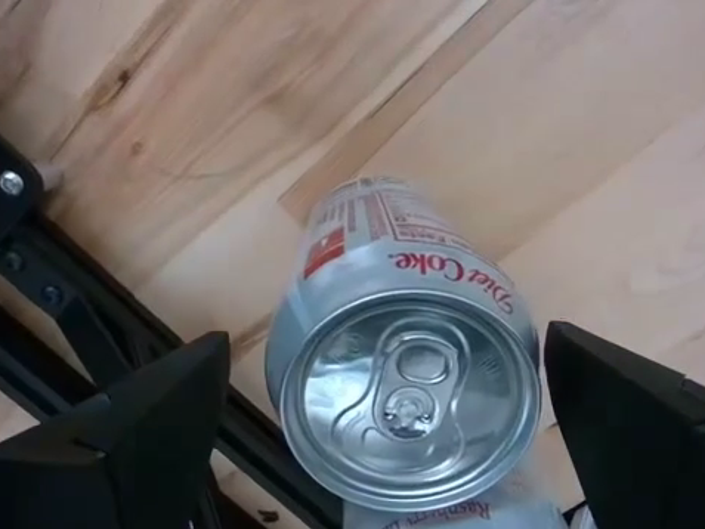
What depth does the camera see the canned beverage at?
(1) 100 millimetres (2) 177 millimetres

(1) 100 millimetres

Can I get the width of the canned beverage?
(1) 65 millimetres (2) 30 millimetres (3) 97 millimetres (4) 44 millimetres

(1) 65 millimetres

